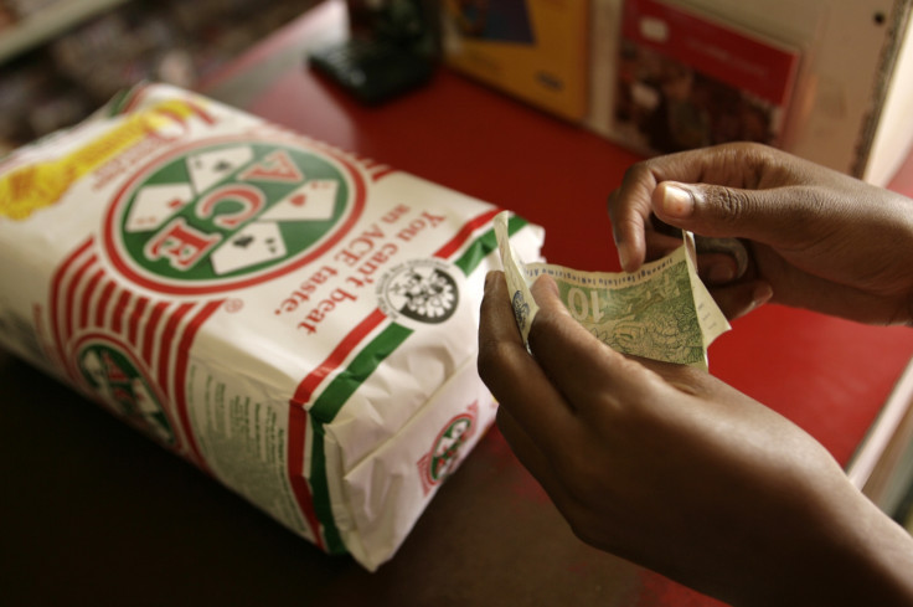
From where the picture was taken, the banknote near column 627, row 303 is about 0.49 meters away.
